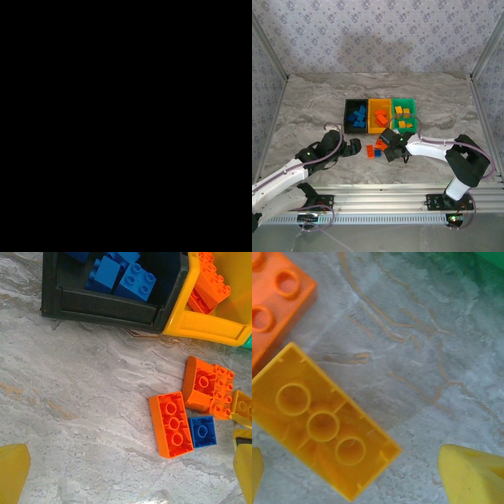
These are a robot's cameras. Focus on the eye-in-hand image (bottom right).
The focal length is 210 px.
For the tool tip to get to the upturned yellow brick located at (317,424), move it 1 centimeter left, 2 centimeters up and 0 centimeters back.
